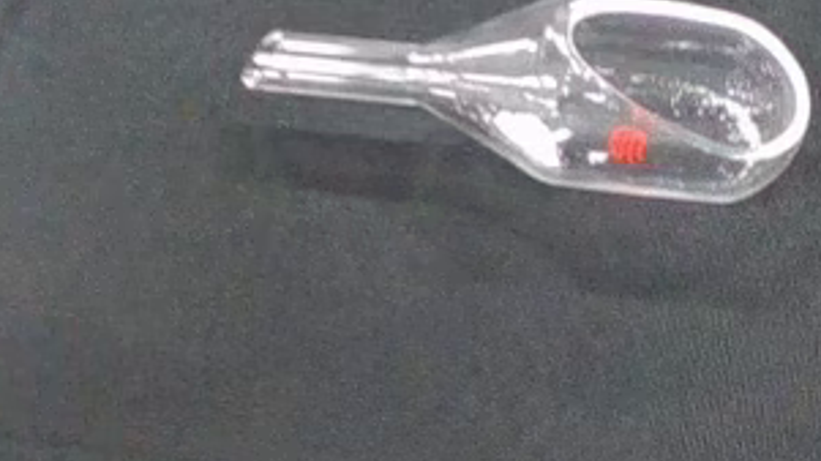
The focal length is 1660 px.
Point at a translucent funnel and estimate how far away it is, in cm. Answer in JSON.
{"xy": [609, 94], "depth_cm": 31.3}
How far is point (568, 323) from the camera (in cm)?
29.6
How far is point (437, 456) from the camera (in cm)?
28.2
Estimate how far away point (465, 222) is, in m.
0.311
